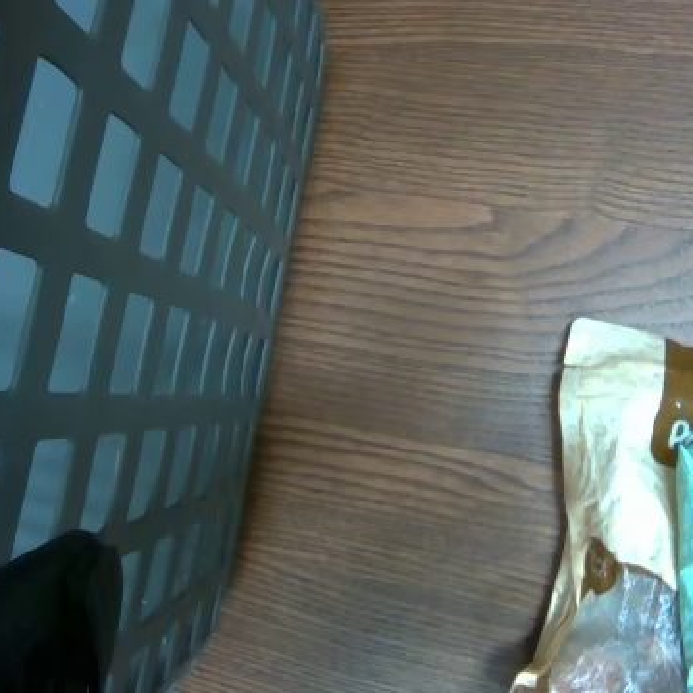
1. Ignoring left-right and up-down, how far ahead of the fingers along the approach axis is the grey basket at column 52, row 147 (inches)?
Still 2.1 inches.
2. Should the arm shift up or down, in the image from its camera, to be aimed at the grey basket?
Shift up.
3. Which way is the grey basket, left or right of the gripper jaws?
From what I can see, left.
